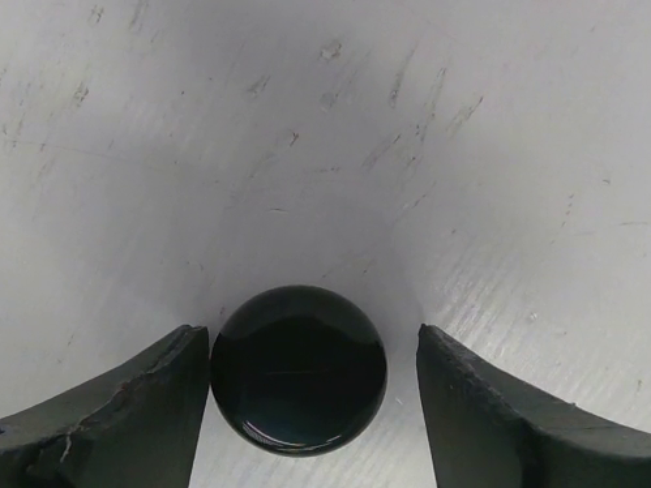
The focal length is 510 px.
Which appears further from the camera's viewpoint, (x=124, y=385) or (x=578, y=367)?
(x=578, y=367)

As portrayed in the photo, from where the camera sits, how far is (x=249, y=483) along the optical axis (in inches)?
6.27

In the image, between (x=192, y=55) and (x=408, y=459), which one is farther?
(x=408, y=459)

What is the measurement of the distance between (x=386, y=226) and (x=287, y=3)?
2.56 inches

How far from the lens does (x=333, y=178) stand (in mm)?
145

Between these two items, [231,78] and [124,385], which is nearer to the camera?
[124,385]

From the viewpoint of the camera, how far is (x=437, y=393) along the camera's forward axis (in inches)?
4.43

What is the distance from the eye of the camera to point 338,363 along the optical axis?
13.3cm

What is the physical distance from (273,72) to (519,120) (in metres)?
0.07

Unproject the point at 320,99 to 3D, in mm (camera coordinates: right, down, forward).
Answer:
(-2, -39, 141)

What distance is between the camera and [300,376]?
133mm

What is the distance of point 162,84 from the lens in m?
0.14

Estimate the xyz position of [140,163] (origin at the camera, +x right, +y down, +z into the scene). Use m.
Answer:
(-0.052, -0.022, 0.142)

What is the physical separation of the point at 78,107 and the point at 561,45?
132 mm

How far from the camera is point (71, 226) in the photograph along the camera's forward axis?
144 millimetres

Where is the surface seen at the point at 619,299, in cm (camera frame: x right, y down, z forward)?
(8.7, 1.7, 15.3)

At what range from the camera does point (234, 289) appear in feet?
0.49

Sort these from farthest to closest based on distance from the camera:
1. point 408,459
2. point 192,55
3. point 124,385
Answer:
point 408,459
point 192,55
point 124,385

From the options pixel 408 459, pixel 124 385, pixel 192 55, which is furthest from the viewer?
pixel 408 459

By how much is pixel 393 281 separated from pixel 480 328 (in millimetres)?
30

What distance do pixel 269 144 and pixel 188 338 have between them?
5.7cm

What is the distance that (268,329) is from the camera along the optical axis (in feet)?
0.43

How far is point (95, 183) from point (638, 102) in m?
0.15
